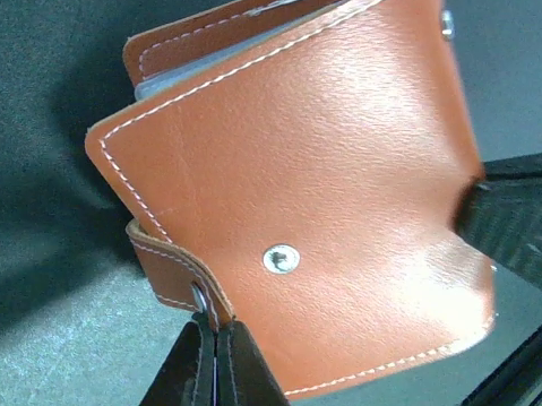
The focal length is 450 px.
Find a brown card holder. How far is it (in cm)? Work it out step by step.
Pixel: (293, 180)
Opposite edges: (132, 240), (472, 136)
Size in pixels = √((472 − 132)² + (240 − 136)²) = 356 px
Physical size ≈ 8.4 cm
Depth = focal length × physical size / size in pixels = 450 × 8.4 / 356 = 10.6 cm
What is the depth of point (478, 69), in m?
0.189
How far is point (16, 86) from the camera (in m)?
0.096
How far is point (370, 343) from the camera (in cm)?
12.1
